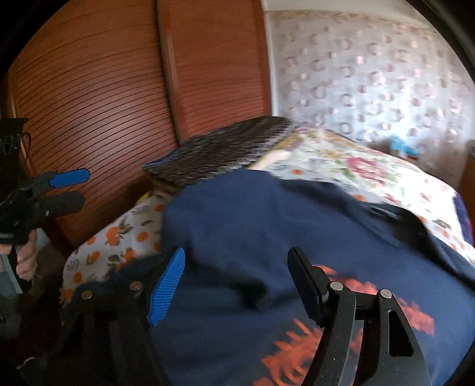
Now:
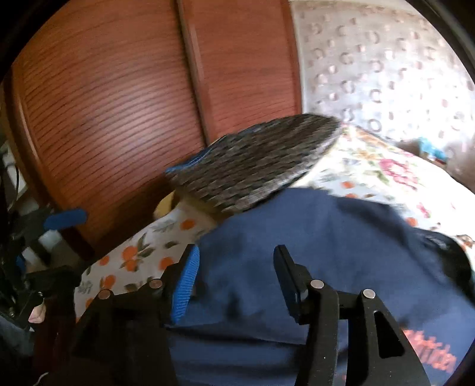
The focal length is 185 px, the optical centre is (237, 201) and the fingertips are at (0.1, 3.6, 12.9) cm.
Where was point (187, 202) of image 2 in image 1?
[160, 190]
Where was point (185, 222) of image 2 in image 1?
[159, 205]
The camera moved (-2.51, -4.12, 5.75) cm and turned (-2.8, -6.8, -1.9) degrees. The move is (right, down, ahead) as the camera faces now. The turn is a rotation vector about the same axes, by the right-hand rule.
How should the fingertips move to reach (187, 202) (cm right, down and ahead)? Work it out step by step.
Match in image 1: (160, 190)
Lens distortion: small
Corrected for the turn = (160, 190) rotated by (2.8, 6.8, 1.9) degrees = (185, 179)
Parallax in y = 179 − 202 = -23 px
Pixels from centre = 179 − 201 = -22 px
Depth = (focal length × move down − pixels from centre × move ahead) ÷ parallax = (185 × (-4.12) − (-22) × 5.75) ÷ (-23) = (-762.2 − (-126.5)) ÷ (-23) = -635.7 ÷ (-23) = 27.6 cm
Right of the camera ≈ -7.7 cm
Down from the camera ≈ 0.1 cm
Offset = (right, down, depth) − fingertips = (-7.7, 0.1, 27.6) − (0.1, 3.6, 12.9) = (-7.8, -3.5, 14.7) cm
Would the fingertips close on that exact spot? no
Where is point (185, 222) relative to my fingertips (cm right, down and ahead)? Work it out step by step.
Match in image 1: (159, 205)
Lens distortion: small
Corrected for the turn = (159, 205) rotated by (2.8, 6.8, 1.9) degrees = (184, 194)
Parallax in y = 194 − 222 = -28 px
Pixels from centre = 194 − 201 = -7 px
Depth = (focal length × move down − pixels from centre × move ahead) ÷ parallax = (185 × (-4.12) − (-7) × 5.75) ÷ (-28) = (-762.2 − (-40.25)) ÷ (-28) = -721.95 ÷ (-28) = 25.8 cm
Right of the camera ≈ -7.4 cm
Down from the camera ≈ 3.0 cm
Offset = (right, down, depth) − fingertips = (-7.4, 3.0, 25.8) − (0.1, 3.6, 12.9) = (-7.5, -0.6, 12.9) cm
Would the fingertips close on that exact spot? no
